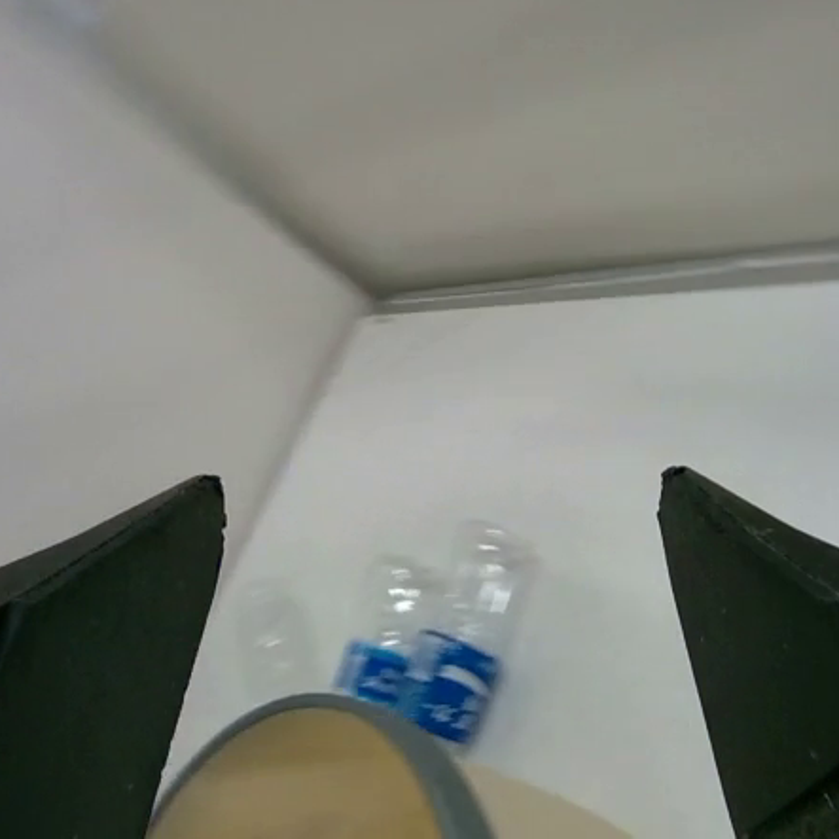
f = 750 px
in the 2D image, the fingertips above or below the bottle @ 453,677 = above
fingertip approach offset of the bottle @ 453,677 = 0.112 metres
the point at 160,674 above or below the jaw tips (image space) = below
